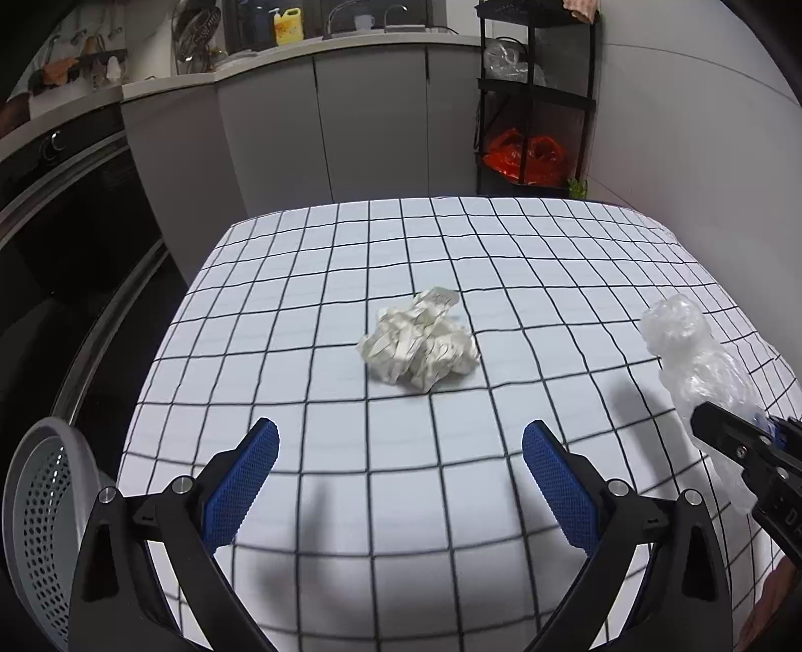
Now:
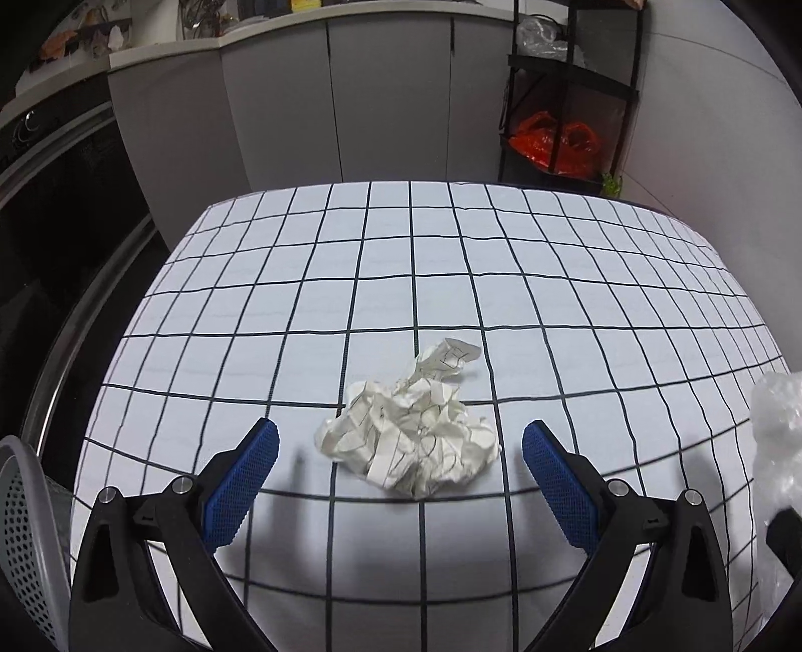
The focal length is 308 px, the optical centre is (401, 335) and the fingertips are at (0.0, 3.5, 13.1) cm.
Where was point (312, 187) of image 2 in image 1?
[322, 206]
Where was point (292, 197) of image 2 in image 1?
[307, 214]
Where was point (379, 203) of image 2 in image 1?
[378, 216]
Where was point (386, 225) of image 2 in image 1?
[385, 233]
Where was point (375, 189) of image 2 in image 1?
[373, 206]
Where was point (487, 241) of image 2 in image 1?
[462, 238]
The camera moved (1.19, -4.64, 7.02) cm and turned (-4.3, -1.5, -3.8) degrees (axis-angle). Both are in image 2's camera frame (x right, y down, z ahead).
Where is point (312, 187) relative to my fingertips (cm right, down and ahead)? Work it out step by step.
In image 1: (322, 206)
Lens distortion: too large to triangulate
Depth by eye ≈ 28.4 cm
Right of the camera ≈ -9.3 cm
Down from the camera ≈ -15.4 cm
From the fingertips = (right, down, depth) - fingertips = (-9.3, -15.4, 28.4) - (0.0, 3.5, 13.1) = (-9.3, -18.9, 15.3) cm
Between the fingers? no
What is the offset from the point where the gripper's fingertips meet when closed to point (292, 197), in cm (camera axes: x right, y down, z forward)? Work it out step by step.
In image 1: (307, 214)
Lens distortion: too large to triangulate
Depth by eye ≈ 27.6 cm
Right of the camera ≈ -11.0 cm
Down from the camera ≈ -14.0 cm
From the fingertips = (right, down, depth) - fingertips = (-11.0, -14.0, 27.6) - (0.0, 3.5, 13.1) = (-11.0, -17.5, 14.5) cm
Between the fingers? no
